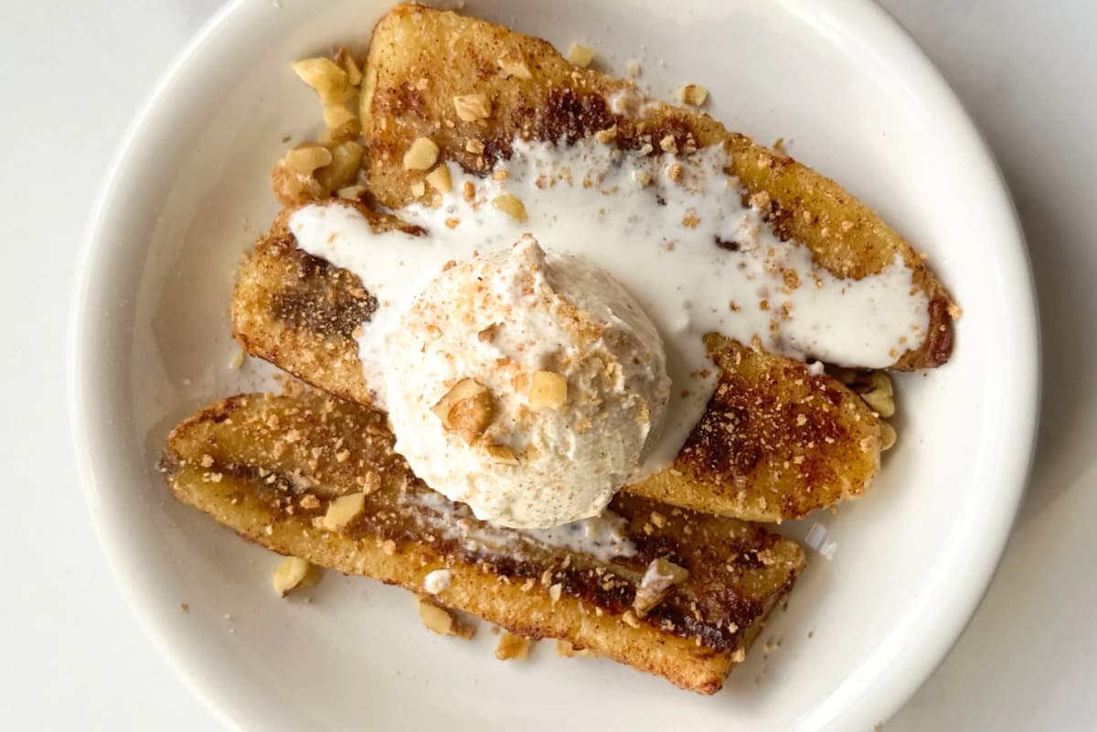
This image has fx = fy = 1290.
<question>Determine the distance from the scoop of ice cream at (x=527, y=385) to the nut fragment on plate at (x=466, y=409).</question>
<answer>~11mm.</answer>
<question>With the gripper opened to 75mm, will the scoop of ice cream at (x=527, y=385) fit between the fingers? Return a boolean.</question>
<answer>True</answer>
